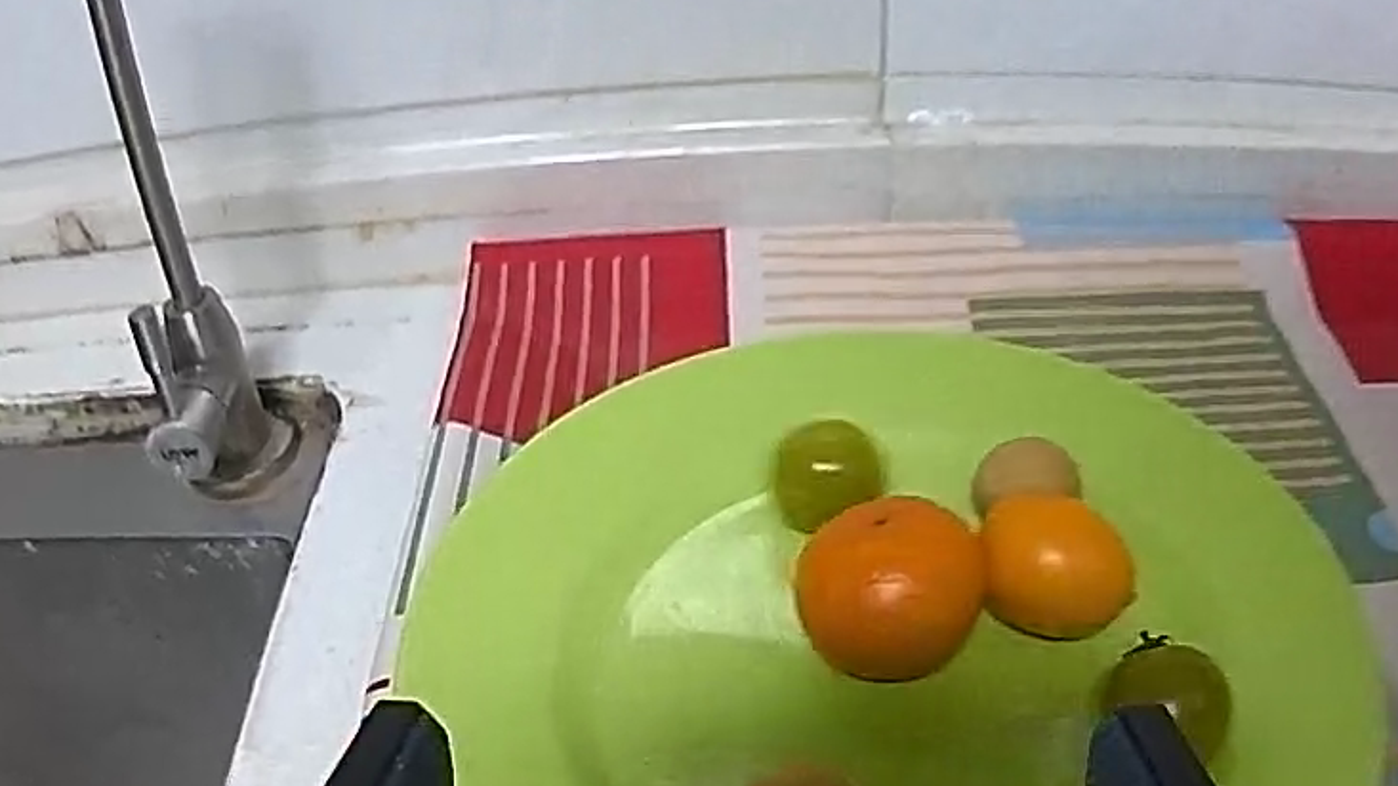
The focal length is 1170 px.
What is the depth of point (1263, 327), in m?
0.38
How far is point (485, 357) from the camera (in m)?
0.35
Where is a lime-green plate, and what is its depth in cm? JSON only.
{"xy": [607, 653], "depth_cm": 27.0}
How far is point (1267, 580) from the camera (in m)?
0.27
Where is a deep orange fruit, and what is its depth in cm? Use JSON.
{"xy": [893, 575], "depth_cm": 24.6}
